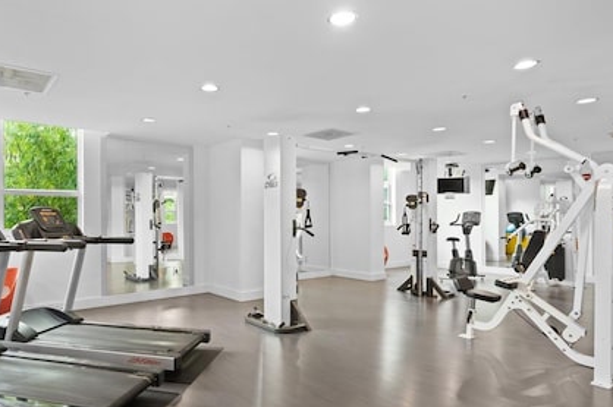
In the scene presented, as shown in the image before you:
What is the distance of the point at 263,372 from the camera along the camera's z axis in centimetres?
355

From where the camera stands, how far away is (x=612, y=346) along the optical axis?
3683 millimetres

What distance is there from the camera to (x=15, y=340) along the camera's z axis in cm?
355

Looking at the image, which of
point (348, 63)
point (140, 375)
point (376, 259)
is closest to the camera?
point (140, 375)

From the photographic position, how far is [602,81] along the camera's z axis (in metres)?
4.31

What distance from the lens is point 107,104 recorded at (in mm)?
4435

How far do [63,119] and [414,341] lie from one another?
5071 mm

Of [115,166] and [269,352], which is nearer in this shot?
[269,352]

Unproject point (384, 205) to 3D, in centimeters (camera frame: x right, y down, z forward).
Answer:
(197, 8, 1114)

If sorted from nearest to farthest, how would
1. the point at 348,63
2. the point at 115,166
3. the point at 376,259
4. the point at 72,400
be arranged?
the point at 72,400 → the point at 348,63 → the point at 115,166 → the point at 376,259

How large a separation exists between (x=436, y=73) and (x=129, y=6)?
8.73 ft

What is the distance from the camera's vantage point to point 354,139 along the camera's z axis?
6949 millimetres

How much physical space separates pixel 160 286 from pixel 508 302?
5.12 meters

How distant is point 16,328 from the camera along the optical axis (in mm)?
3624

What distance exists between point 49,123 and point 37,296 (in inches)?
96.5

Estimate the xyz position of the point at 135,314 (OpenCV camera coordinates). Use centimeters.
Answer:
(-245, 158, 552)

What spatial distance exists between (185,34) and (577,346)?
4.95 m

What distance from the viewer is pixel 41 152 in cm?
550

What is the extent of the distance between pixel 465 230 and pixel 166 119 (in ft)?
20.8

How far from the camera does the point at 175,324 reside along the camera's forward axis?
506 centimetres

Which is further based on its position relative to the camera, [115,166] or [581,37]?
[115,166]

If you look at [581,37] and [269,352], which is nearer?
[581,37]

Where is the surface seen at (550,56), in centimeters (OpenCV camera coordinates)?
(189, -116, 358)
